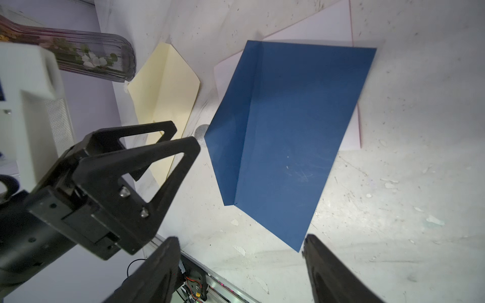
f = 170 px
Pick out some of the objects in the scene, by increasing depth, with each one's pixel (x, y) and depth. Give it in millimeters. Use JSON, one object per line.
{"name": "white paper sheet", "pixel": [331, 26], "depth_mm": 157}
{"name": "blue folded paper", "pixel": [273, 140], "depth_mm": 215}
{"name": "yellow folded paper", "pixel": [166, 88], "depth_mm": 352}
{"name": "clear glass vase", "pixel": [111, 57], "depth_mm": 400}

